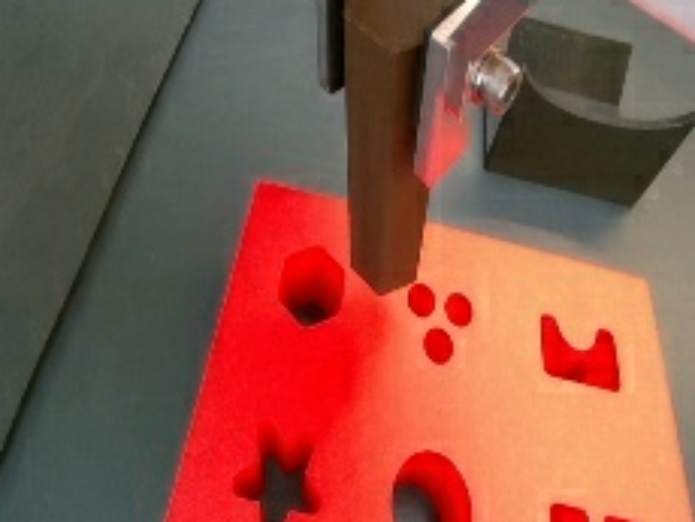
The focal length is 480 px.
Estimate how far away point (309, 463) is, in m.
0.206
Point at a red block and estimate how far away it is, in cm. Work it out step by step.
Position in the image: (524, 393)
Endpoints: (203, 384), (666, 384)
Size in pixels = 666 − 203 = 463 px
True size ≈ 23.3 cm
Depth = focal length × true size ÷ size in pixels = 480 × 23.3 ÷ 463 = 24.2 cm
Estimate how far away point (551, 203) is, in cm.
35.5
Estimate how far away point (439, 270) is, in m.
0.258
